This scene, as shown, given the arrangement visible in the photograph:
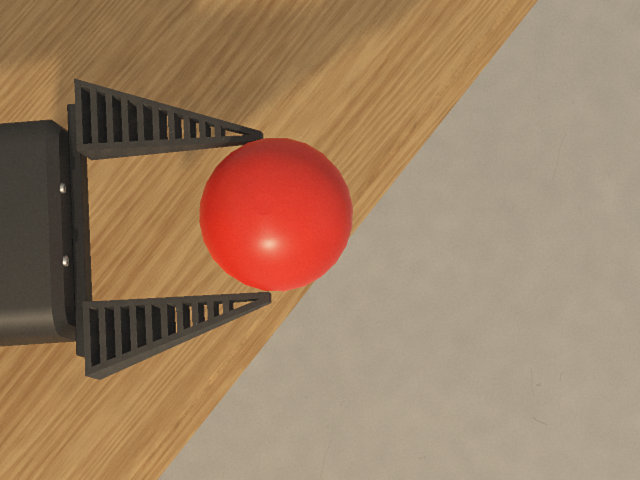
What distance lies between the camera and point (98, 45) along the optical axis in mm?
1258

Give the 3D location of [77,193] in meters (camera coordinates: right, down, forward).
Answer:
(-0.114, -0.022, 1.048)

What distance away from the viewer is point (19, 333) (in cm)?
102.7

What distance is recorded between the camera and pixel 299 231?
39.48 inches

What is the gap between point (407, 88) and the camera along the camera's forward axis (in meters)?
1.230

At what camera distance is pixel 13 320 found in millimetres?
1023

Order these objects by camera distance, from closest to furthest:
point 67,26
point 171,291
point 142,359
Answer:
point 142,359 → point 171,291 → point 67,26

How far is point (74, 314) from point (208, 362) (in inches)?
5.30

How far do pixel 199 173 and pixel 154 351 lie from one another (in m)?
0.196

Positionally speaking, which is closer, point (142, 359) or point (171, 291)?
point (142, 359)

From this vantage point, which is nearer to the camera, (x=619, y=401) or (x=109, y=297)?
(x=109, y=297)

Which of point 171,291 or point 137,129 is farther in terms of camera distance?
point 171,291

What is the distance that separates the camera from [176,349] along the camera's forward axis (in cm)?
116.5

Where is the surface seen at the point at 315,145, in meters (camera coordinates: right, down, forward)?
(-0.002, -0.051, 1.217)

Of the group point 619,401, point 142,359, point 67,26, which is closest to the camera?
point 142,359

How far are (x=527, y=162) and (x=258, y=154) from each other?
1081mm

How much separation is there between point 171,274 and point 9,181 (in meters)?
0.175

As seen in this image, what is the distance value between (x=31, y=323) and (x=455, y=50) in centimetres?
33.2

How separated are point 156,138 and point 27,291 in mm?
94

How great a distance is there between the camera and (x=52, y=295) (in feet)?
3.349

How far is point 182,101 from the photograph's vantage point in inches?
48.68

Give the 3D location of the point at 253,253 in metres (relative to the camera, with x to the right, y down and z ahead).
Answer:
(-0.030, 0.006, 1.006)

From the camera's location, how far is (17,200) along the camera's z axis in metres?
1.028
